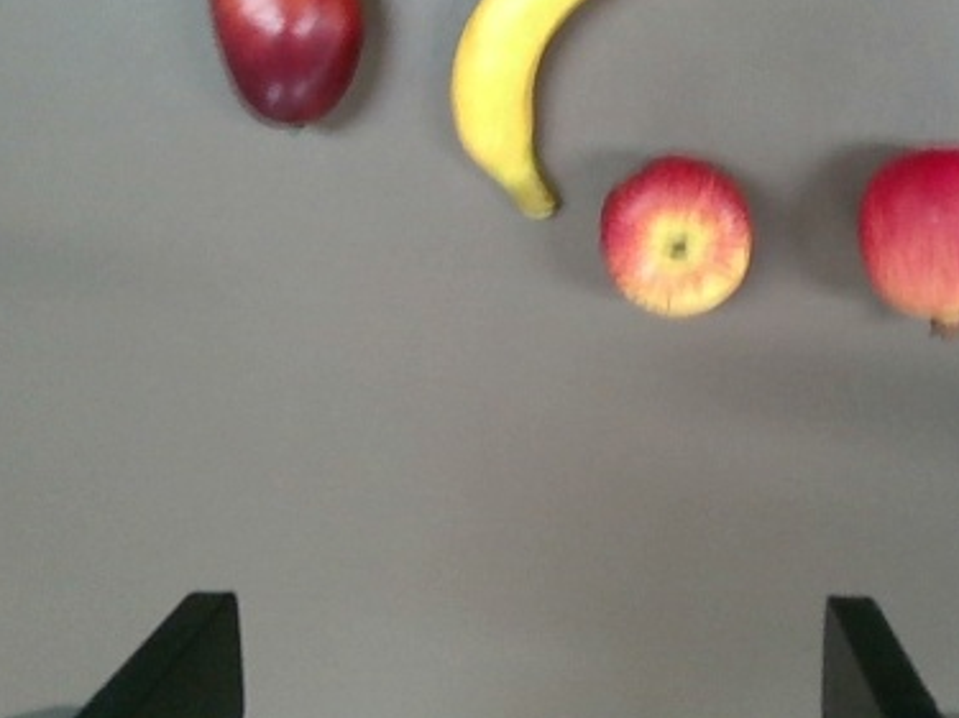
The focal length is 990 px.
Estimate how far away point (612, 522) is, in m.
0.533
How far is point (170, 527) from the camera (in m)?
0.547
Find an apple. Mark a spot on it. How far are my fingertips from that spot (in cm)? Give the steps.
Where the fingertips would meet: at (531, 648), depth: about 16.4 cm
Apple: at (673, 236), depth: about 43.6 cm
Ahead = object depth - fingertip depth = 43.6 - 16.4 = 27.2 cm
Right of the fingertips: about 4.5 cm
Down from the fingertips: about -7.9 cm
Distance = sqrt(ahead^2 + right^2 + down^2) = sqrt(27.2^2 + 4.5^2 + (-7.9)^2) = 28.7 cm
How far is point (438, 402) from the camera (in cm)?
52.4
